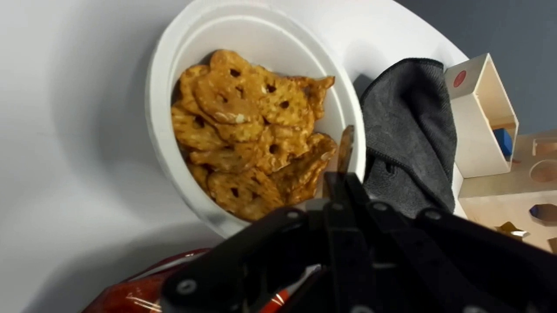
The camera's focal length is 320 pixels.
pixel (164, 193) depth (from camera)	0.194 metres
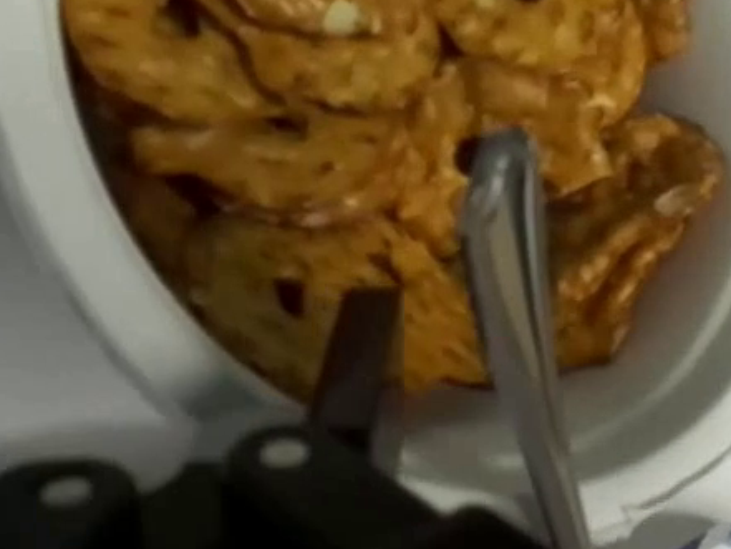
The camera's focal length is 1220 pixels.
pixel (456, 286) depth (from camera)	0.210 metres
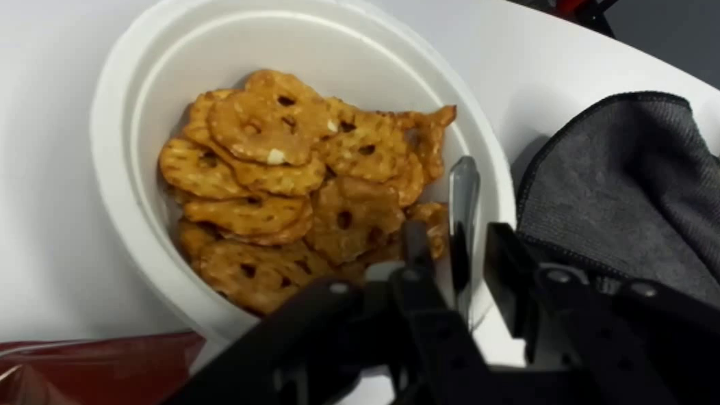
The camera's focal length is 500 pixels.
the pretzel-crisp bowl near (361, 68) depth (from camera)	0.225 metres
